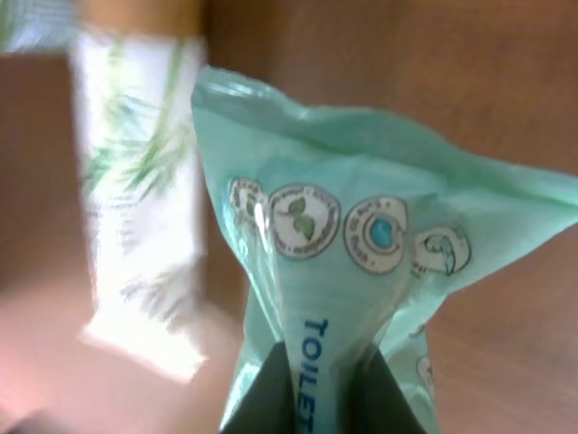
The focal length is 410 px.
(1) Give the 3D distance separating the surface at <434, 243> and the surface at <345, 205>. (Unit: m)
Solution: 0.022m
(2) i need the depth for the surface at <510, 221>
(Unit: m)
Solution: 0.087m
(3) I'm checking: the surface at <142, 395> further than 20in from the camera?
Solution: No
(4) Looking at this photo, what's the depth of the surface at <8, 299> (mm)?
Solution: 411mm
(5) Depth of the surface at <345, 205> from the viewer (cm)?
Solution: 8.1cm
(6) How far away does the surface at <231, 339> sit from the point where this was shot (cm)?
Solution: 25.5cm
